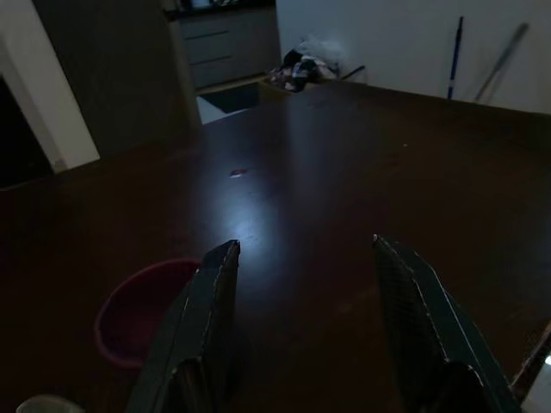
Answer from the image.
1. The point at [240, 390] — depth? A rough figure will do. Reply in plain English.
25 cm from the camera.
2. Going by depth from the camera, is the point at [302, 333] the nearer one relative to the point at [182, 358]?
No
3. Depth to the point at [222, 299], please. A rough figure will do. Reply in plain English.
It's 8 cm away.
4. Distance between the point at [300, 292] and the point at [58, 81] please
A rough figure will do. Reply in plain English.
Somewhere around 139 cm.
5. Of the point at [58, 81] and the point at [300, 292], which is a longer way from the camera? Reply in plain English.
The point at [58, 81] is further away.
